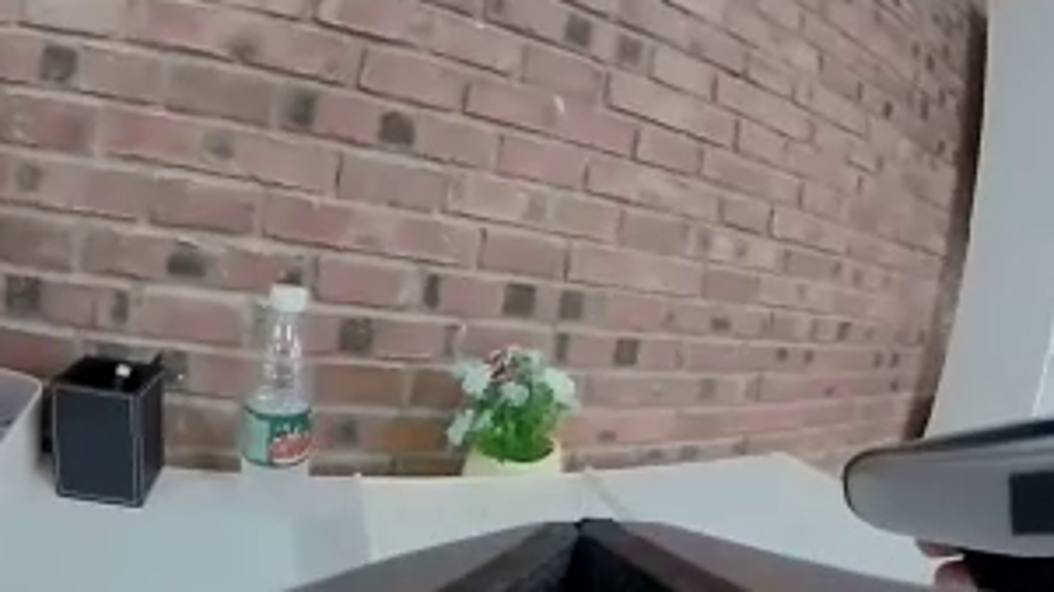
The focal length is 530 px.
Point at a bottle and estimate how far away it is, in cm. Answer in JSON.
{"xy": [281, 408], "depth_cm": 43.8}
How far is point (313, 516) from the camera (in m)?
0.470
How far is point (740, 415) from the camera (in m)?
0.883
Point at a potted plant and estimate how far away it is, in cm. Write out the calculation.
Location: (512, 394)
Endpoints: (460, 411), (569, 411)
Apparent span = 569 - 460 = 109 px
True span ≈ 11.6 cm
Depth = focal length * true span / apparent span = 530 * 11.6 / 109 = 56.4 cm
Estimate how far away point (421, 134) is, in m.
0.581
